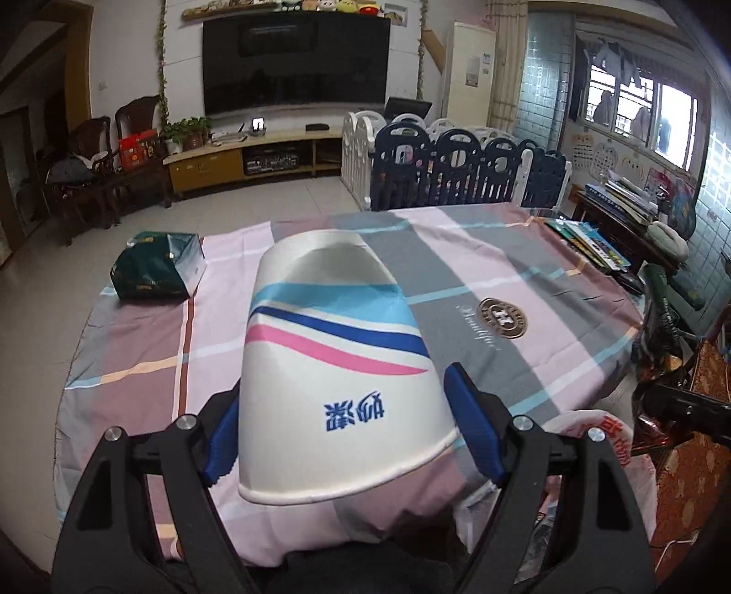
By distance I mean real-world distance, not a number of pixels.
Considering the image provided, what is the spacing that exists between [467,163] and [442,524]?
6.041 ft

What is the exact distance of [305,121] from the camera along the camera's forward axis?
223.1 cm

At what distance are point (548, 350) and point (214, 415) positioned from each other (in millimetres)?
407

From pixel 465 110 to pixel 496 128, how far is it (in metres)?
0.462

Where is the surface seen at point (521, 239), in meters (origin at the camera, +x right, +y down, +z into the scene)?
(0.397, -0.128, 0.568)

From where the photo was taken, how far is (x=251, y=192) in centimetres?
202.9

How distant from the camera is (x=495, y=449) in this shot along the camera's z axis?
64mm

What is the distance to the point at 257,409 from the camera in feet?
0.235

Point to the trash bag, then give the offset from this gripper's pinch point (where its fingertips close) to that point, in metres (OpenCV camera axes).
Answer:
[576, 422], offset (0.269, 0.120, 0.099)

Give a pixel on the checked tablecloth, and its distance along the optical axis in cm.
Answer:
(503, 256), 48.0 cm

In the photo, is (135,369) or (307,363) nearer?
(307,363)

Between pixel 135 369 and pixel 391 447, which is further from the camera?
pixel 135 369

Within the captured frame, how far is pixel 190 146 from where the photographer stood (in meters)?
1.781

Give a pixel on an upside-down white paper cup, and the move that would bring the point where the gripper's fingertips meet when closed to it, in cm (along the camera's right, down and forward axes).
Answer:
(338,366), offset (-0.4, -1.3, -4.9)

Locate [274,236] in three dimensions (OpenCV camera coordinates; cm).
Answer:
(-15.4, -11.0, 52.2)

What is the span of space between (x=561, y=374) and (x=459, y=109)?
273.6cm

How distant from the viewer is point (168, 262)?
345mm

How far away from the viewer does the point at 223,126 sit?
200.3 cm

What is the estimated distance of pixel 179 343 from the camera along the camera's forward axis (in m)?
0.313

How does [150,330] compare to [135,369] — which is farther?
[150,330]
